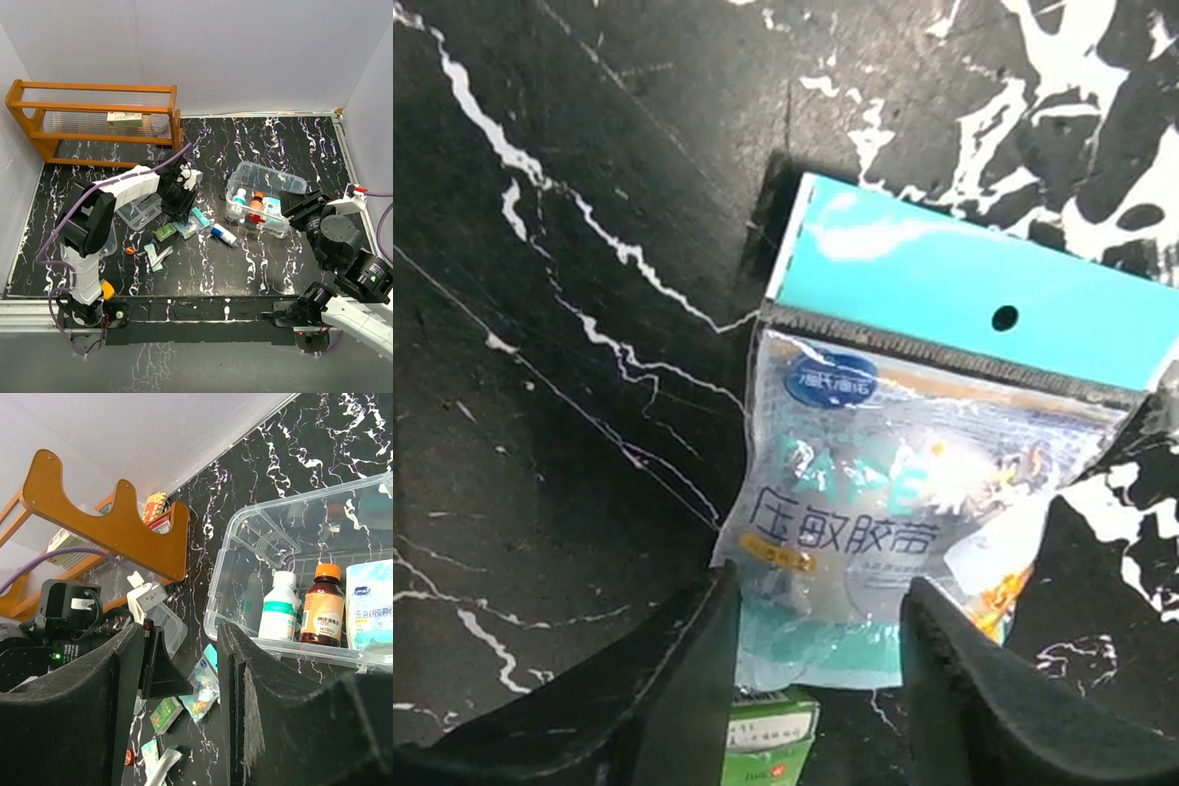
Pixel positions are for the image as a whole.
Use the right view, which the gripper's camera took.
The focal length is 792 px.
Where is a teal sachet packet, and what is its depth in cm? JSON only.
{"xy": [900, 432], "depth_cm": 13.3}
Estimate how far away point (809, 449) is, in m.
0.131
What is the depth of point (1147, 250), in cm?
14.6
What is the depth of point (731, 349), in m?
0.131
